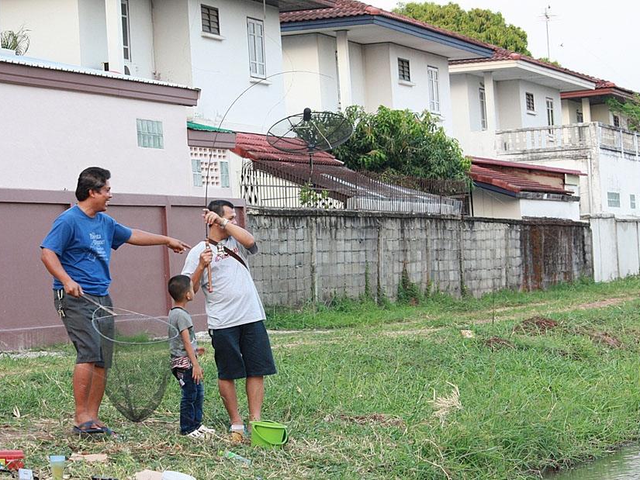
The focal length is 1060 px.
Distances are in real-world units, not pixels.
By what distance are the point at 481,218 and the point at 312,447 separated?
16224 millimetres

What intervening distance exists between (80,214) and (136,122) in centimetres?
832

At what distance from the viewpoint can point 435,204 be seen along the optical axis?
72.7 ft

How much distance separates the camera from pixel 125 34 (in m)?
21.0

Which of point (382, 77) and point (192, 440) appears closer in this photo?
point (192, 440)

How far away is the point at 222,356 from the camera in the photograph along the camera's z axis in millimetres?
7651

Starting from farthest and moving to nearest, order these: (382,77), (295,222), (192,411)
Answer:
(382,77) → (295,222) → (192,411)

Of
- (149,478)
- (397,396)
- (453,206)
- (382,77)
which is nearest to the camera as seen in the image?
(149,478)

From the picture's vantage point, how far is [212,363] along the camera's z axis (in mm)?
11051

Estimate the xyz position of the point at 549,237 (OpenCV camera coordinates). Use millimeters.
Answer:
(5672, -57, 26274)

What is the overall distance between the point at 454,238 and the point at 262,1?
685cm

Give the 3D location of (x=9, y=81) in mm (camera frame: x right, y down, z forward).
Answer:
(-3971, -2035, 13641)

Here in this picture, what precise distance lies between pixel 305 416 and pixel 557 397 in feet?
8.94

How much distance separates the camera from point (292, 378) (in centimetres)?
999

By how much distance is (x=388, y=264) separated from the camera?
2010 centimetres

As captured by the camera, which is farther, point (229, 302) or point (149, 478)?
point (229, 302)

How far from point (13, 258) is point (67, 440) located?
6.47 meters

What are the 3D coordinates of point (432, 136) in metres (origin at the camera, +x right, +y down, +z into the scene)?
(2.71, -2.48, 25.60)

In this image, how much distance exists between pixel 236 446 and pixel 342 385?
2545mm

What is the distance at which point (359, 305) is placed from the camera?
18.8 meters

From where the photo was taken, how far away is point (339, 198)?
19671 mm

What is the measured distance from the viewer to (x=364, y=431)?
8.02 meters

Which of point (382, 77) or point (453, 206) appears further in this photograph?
point (382, 77)
